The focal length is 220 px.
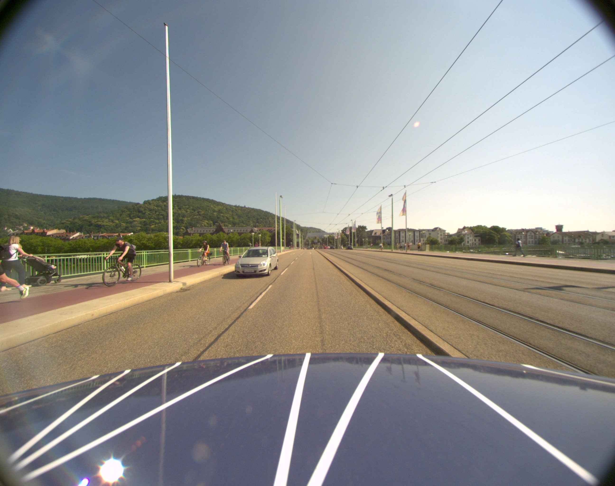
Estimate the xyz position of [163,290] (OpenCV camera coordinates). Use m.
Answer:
(-5.12, 1.58, 7.60)

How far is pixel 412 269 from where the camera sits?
40.4 ft

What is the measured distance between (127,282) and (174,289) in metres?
1.89

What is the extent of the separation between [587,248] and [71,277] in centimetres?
3074

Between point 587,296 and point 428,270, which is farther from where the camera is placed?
point 428,270

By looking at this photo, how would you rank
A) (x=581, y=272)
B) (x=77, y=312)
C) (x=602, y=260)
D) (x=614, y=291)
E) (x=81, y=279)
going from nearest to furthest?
(x=77, y=312), (x=614, y=291), (x=81, y=279), (x=581, y=272), (x=602, y=260)

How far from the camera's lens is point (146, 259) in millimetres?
13213

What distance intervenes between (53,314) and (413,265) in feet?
53.5

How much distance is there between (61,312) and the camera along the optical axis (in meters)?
5.11

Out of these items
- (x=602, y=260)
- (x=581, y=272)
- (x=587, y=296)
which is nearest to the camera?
(x=587, y=296)

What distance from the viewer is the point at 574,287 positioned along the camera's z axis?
7539mm

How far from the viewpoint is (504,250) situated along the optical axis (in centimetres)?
2230

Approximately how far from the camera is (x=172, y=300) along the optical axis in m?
6.99

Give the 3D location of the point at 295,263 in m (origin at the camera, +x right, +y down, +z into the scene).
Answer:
(-1.12, 1.57, 18.38)

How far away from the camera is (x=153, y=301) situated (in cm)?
661

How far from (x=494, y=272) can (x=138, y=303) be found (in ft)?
51.6

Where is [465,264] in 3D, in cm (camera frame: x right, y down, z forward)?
(1184, 143, 1631)

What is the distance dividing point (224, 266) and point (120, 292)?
758cm

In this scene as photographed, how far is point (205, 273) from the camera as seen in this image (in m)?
11.8

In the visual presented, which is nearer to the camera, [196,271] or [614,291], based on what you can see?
[614,291]

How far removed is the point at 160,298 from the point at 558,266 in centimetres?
2057

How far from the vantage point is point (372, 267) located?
13.9 meters

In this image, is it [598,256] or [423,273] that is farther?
[598,256]
